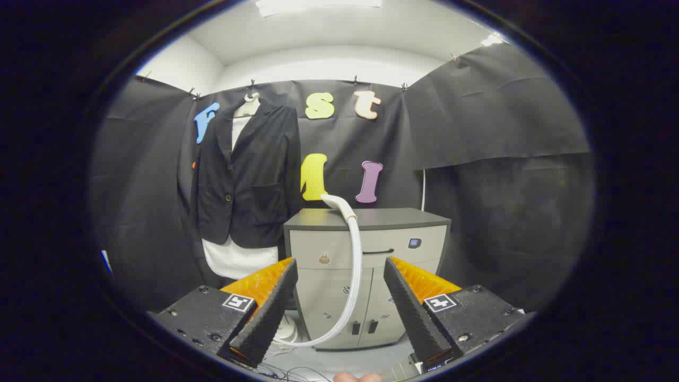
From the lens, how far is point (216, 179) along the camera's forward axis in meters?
0.49

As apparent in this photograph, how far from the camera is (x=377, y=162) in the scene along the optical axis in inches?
41.59

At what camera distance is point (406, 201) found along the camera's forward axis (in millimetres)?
1065

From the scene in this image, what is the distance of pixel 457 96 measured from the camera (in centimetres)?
58.2

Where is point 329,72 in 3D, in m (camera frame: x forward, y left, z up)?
(0.941, 0.108, 1.049)

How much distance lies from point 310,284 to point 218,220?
0.40 meters

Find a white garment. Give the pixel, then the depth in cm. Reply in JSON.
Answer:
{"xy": [233, 260], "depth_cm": 48.7}

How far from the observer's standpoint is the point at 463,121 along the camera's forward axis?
0.60 metres

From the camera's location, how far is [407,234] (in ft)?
1.58

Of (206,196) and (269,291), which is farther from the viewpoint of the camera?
(206,196)

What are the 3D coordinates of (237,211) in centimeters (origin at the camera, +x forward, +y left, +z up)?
(50.6, 35.6, -5.4)

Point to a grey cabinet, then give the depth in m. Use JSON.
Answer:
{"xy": [371, 249], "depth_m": 0.473}

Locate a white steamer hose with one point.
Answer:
[354, 276]

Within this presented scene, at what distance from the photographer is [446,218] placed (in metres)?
0.51

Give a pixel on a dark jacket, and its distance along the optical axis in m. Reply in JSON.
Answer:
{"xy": [246, 175], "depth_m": 0.511}

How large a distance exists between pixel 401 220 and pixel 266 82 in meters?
1.32

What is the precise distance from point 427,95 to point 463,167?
552mm

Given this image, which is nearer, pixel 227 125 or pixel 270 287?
pixel 270 287

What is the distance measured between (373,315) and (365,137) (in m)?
1.07

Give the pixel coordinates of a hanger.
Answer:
[250,98]

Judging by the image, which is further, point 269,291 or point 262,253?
point 262,253

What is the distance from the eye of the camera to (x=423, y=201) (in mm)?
1041
